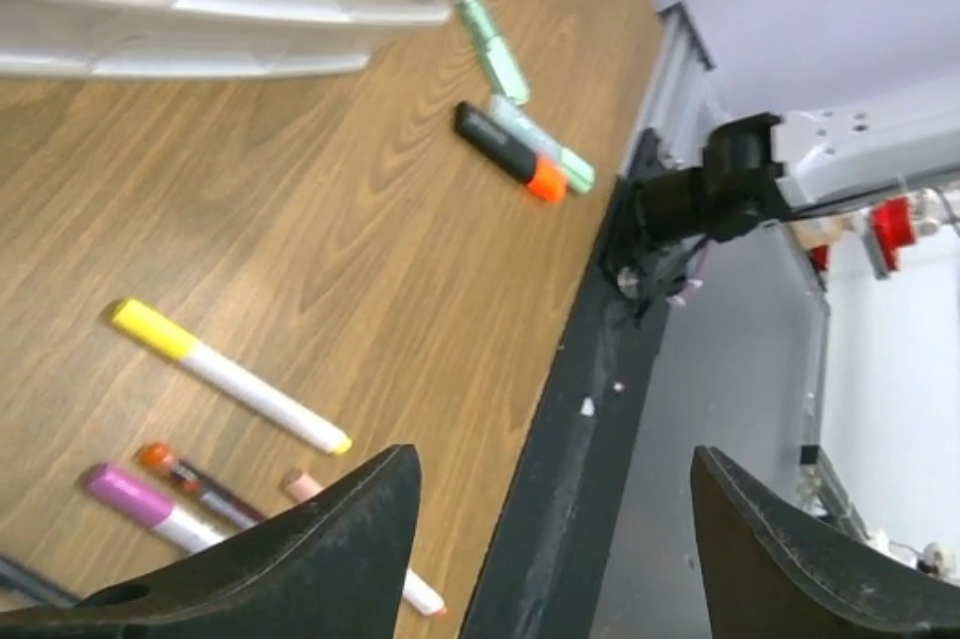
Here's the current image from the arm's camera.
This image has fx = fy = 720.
Measure how far the marker at (135, 319) is from the gripper's fingertips. 0.229 meters
How far does the hand have to reach forward to get level with the pen at (15, 578)? 0.021 meters
What's the sideways correction so the jaws line up with the pen at (15, 578)? 0.191 meters to the left
